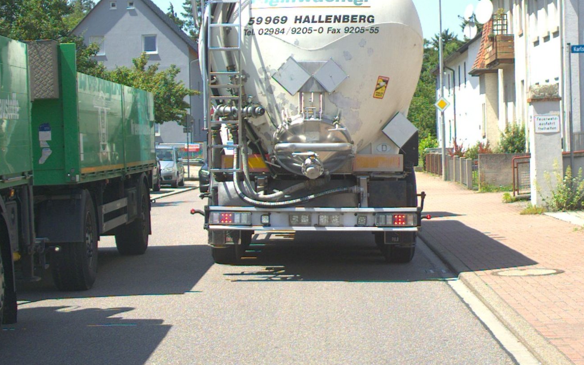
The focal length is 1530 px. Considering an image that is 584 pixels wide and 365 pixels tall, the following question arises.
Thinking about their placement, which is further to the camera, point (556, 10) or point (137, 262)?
point (556, 10)

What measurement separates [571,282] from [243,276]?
12.4 feet

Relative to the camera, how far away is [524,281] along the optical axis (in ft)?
51.5

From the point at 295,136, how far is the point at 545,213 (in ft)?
44.9

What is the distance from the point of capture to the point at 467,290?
15.5m

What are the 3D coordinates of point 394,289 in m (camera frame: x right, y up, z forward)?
(1.05, -1.09, 15.68)

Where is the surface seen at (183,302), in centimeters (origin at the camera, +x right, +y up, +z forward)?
(-101, -111, 1439)

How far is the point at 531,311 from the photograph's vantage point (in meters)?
13.1

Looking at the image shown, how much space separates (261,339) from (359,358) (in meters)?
1.30

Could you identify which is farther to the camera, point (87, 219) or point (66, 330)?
point (87, 219)

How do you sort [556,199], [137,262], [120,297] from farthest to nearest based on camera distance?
[556,199]
[137,262]
[120,297]

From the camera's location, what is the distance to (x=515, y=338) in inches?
465

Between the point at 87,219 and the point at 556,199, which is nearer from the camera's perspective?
the point at 87,219

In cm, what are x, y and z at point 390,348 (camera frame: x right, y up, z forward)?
(72, -121, 1123)

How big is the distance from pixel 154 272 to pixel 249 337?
6148 millimetres

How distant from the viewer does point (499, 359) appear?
10667 millimetres

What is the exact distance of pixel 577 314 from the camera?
12816mm

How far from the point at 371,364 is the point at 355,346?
92 centimetres

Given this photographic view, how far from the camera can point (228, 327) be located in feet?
40.9

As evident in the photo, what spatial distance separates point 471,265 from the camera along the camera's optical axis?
704 inches

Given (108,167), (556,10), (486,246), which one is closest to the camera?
(108,167)

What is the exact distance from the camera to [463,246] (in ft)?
69.4

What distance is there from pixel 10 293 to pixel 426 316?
12.4 feet
